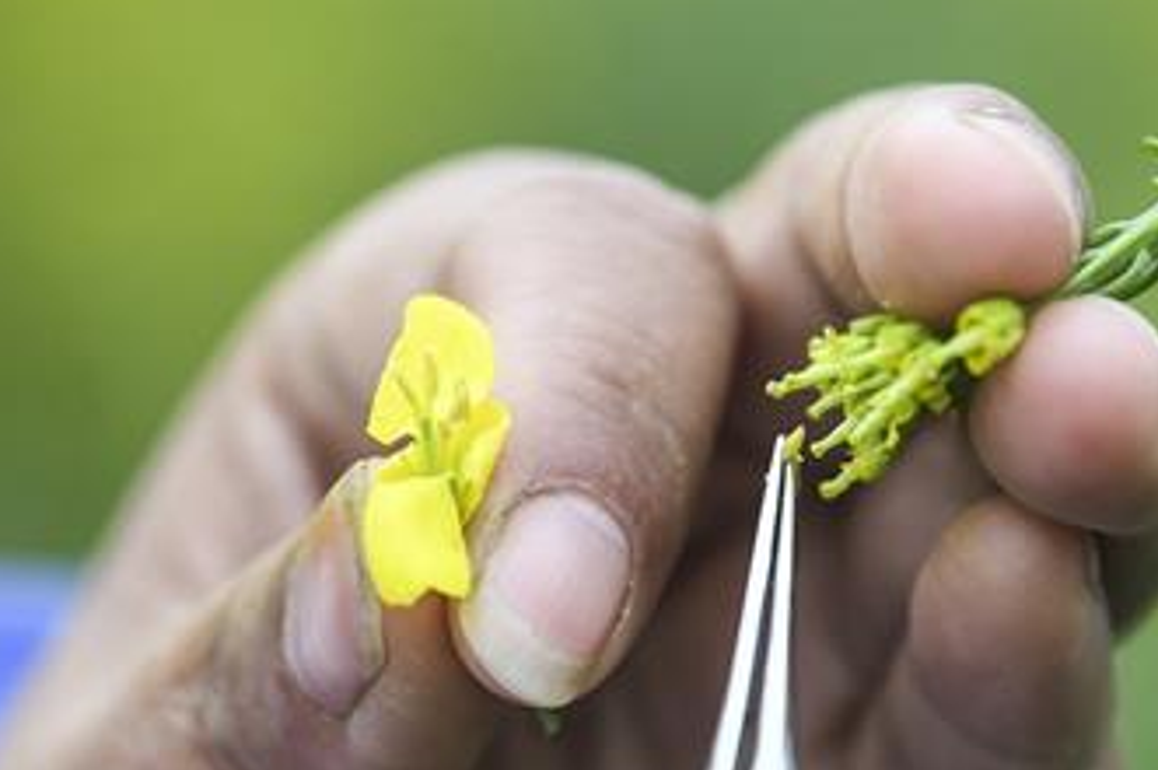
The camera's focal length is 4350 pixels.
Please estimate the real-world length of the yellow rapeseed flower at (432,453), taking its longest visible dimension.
0.8 inches

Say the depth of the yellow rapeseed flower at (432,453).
11.1 inches

